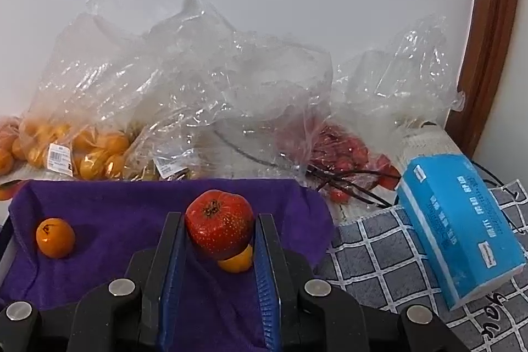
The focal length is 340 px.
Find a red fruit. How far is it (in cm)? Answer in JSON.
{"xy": [218, 224], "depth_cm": 11.0}
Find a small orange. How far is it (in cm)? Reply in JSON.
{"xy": [55, 238], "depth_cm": 30.4}
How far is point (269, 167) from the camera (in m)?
0.38
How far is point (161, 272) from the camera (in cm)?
7.9
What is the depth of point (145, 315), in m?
0.07
